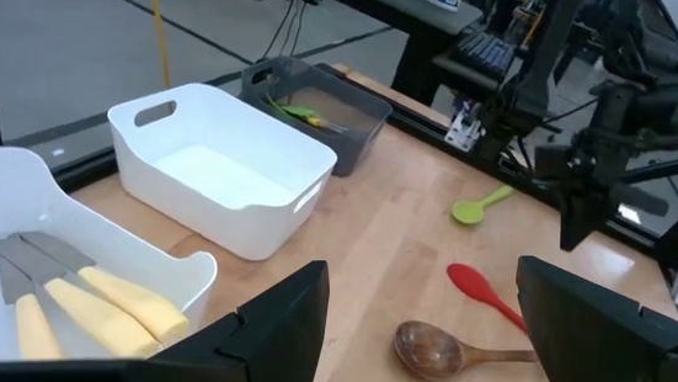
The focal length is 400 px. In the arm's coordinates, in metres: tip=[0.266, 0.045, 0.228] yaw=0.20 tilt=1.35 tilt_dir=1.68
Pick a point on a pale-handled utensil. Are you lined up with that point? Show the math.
Pale-handled utensil: at (38, 345)
Spot straight below the gripper: below the picture
Error right in the picture ≈ -0.148 m
Error up in the picture ≈ 0.056 m
Picture right, in the arm's axes = (cos(yaw), sin(yaw)) = (cos(0.20), sin(0.20)) = (0.980, 0.199)
Picture up, in the arm's axes = (-sin(yaw), cos(yaw)) = (-0.199, 0.980)
Move = error right × picture right + error up × picture up = -0.148 × (0.980, 0.199) + 0.056 × (-0.199, 0.980) = (-0.156, 0.025) m
New position = tip + move = (0.266, 0.045) + (-0.156, 0.025) = (0.110, 0.070) m
Distance to move = √((-0.156)² + 0.025²) = 0.158 m
Lined up (within 0.02 m)? 0.158 ≥ 0.02, so no
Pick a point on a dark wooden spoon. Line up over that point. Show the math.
Dark wooden spoon: at (434, 354)
Spot straight below the gripper: below the picture
Error right in the picture ≈ 0.116 m
Error up in the picture ≈ 0.139 m
Picture right, in the arm's axes = (cos(yaw), sin(yaw)) = (cos(0.20), sin(0.20)) = (0.980, 0.199)
Picture up, in the arm's axes = (-sin(yaw), cos(yaw)) = (-0.199, 0.980)
Move = error right × picture right + error up × picture up = 0.116 × (0.980, 0.199) + 0.139 × (-0.199, 0.980) = (0.086, 0.159) m
New position = tip + move = (0.266, 0.045) + (0.086, 0.159) = (0.352, 0.204) m
Distance to move = √(0.086² + 0.159²) = 0.181 m
Lined up to begin with (within 0.02 m)? 0.181 ≥ 0.02, so no
